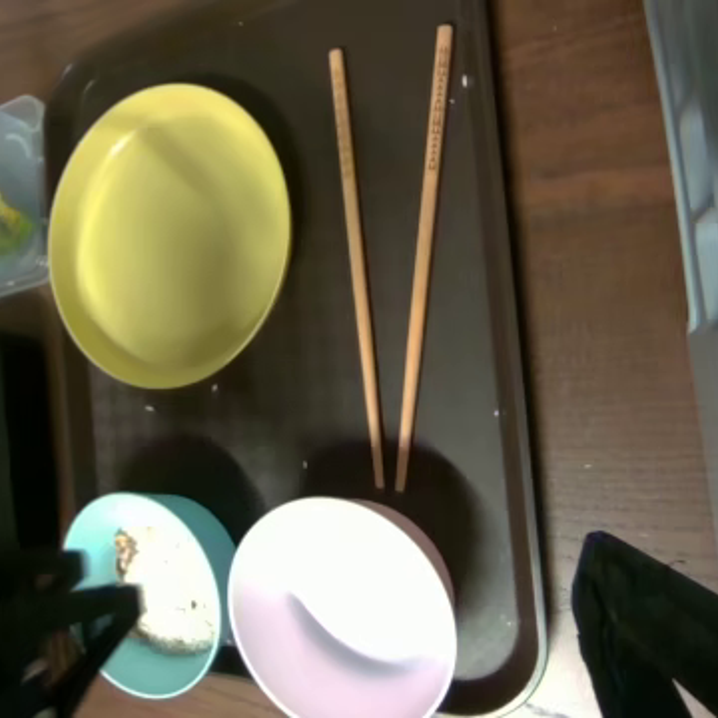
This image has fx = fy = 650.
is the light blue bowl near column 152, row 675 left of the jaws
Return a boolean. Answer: true
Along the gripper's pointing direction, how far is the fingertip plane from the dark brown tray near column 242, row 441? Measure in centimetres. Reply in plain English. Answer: Depth-wise, along the approach, the dark brown tray near column 242, row 441 lies in front of the fingers by 26.2 centimetres.
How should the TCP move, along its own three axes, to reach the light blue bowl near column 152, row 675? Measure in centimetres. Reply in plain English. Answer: Measured from the fingertips in the gripper's frame, the light blue bowl near column 152, row 675 lies 7.3 centimetres left, 27.2 centimetres down and 20.6 centimetres forward.
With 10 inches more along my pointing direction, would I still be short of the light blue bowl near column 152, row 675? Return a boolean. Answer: false
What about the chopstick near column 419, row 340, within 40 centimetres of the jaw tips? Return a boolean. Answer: true
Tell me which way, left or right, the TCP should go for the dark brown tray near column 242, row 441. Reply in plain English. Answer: Relative to the end effector, the dark brown tray near column 242, row 441 falls on the left.
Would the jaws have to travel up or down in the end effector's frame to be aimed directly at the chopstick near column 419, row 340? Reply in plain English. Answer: In the gripper's own frame, the vertical direction toward the chopstick near column 419, row 340 is down.
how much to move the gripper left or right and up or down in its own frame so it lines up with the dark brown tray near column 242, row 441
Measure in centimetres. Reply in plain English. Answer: Aligning the claw with the dark brown tray near column 242, row 441 in the gripper frame takes 1.8 centimetres left and 13.8 centimetres down.
